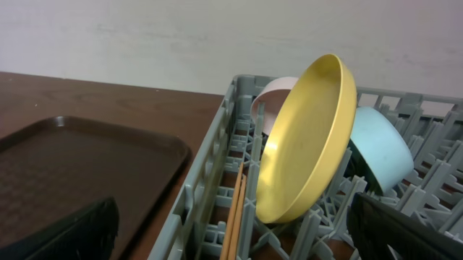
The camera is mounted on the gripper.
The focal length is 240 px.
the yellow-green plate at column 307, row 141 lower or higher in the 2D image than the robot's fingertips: higher
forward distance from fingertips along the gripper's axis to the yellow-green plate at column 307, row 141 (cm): 17.0
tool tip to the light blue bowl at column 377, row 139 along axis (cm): 16.8
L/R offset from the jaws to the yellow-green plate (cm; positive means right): 9.0
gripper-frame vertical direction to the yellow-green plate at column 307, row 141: down
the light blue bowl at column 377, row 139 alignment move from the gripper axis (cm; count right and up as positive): 16.9, -5.1
